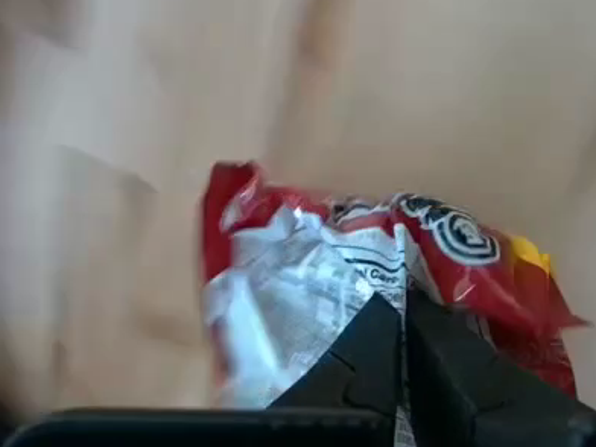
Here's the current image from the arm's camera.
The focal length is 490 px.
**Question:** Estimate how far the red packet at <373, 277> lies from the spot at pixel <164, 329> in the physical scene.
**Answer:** Around 147 mm.

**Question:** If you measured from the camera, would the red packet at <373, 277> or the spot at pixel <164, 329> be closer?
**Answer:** The red packet at <373, 277>, by the look of it.

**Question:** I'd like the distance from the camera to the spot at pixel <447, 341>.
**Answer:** Roughly 75 mm from the viewpoint.

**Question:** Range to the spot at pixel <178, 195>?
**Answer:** Depth: 202 mm.

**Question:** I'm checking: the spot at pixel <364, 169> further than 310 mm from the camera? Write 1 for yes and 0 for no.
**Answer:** 0

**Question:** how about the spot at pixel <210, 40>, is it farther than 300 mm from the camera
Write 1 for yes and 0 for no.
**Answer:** 0

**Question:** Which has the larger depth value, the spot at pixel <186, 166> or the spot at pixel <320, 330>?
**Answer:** The farther one is the spot at pixel <186, 166>.

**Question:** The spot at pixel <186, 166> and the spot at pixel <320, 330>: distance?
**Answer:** 104 mm

